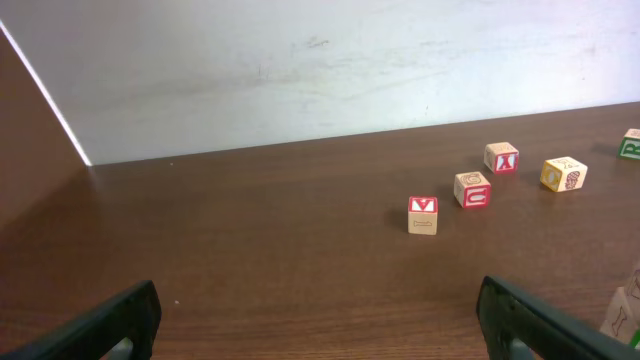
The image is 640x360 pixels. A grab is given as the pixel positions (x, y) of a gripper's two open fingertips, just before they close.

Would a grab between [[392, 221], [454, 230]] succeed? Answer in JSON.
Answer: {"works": true}

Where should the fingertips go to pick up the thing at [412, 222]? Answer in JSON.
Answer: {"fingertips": [[399, 220], [446, 223]]}

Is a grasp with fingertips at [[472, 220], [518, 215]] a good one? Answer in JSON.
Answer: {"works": false, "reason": "misses"}

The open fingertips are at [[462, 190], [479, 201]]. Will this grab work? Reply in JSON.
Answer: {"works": false, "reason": "too_narrow"}

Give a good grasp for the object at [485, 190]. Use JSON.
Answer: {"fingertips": [[450, 181], [493, 213]]}

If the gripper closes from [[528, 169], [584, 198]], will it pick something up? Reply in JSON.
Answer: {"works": true}

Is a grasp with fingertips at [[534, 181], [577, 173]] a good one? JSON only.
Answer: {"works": true}

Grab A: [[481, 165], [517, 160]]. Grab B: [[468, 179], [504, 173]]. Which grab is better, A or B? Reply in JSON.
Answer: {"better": "A", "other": "misses"}

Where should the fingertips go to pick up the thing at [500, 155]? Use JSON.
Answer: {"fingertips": [[477, 166], [520, 159]]}

